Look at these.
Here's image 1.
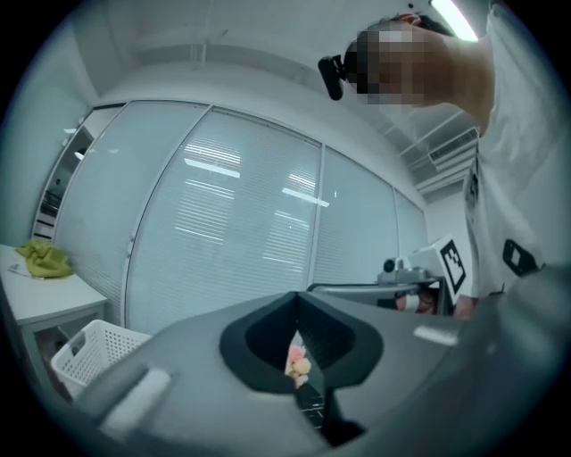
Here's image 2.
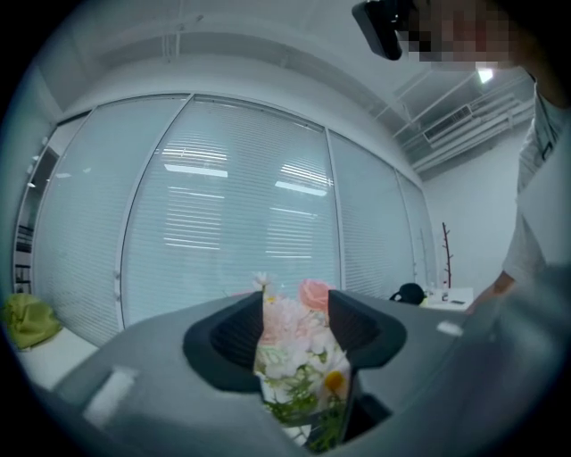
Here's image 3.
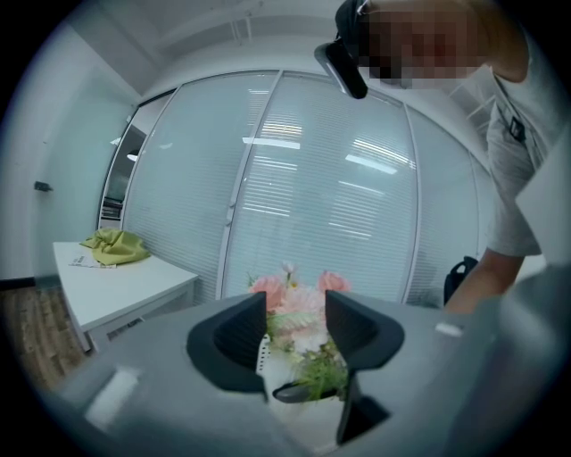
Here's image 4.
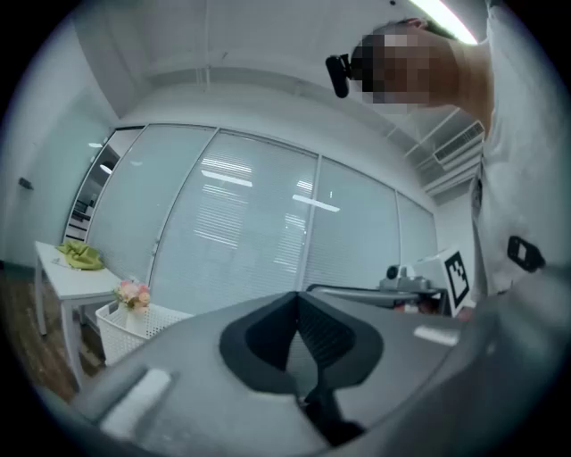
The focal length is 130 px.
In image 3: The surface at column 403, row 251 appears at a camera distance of 70.2 cm.
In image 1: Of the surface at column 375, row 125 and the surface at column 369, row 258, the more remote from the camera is the surface at column 375, row 125.
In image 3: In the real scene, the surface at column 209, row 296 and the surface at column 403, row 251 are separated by 123.9 cm, point to point.
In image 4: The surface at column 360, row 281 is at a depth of 106.9 cm.
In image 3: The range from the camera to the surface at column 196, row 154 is 73.9 cm.
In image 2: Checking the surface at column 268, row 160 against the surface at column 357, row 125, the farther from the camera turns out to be the surface at column 357, row 125.
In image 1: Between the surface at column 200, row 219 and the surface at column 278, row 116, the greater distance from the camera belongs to the surface at column 278, row 116.
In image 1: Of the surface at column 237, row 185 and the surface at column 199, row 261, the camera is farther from the surface at column 237, row 185.
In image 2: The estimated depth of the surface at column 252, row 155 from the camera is 72.6 cm.
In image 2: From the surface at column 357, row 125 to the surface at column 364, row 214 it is 121.6 cm.
